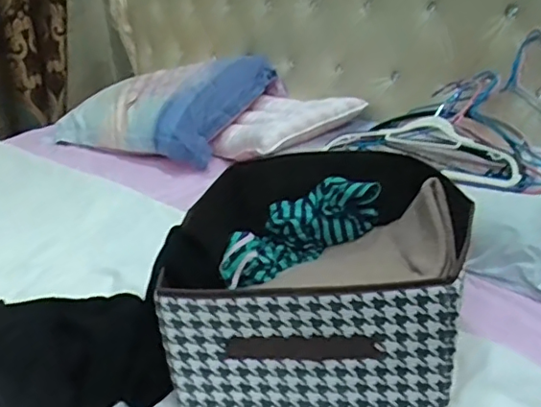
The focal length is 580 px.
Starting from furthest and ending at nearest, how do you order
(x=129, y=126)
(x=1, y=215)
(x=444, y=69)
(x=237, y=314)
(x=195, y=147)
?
1. (x=129, y=126)
2. (x=195, y=147)
3. (x=1, y=215)
4. (x=444, y=69)
5. (x=237, y=314)

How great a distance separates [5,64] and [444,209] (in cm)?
164.2

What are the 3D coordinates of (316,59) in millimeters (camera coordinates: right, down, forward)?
(102, -320, 1286)

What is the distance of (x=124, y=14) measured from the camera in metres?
1.762

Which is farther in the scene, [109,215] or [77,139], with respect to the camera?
[77,139]

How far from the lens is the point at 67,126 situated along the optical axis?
5.210 ft

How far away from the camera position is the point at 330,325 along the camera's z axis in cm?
54.8

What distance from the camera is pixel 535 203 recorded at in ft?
2.602

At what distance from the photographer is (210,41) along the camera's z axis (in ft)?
5.012

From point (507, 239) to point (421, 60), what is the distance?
43.6 centimetres

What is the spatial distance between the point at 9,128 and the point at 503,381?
181.5 centimetres

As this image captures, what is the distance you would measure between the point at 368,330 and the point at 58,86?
1.659 m

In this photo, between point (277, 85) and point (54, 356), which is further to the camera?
point (277, 85)

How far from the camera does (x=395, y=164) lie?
83.8 cm

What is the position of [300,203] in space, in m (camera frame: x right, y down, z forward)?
(0.047, -0.001, 0.899)

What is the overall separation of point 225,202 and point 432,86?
0.489 m

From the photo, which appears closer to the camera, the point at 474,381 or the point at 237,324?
the point at 237,324

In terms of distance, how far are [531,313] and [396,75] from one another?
54.5 centimetres

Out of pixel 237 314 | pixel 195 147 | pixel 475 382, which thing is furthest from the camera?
pixel 195 147

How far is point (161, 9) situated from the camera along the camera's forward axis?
1.628 meters

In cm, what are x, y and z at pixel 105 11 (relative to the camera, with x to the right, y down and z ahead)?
(-56.7, -65.5, 197.4)

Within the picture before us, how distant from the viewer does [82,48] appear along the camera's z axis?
6.745ft

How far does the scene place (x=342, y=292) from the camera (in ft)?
1.729
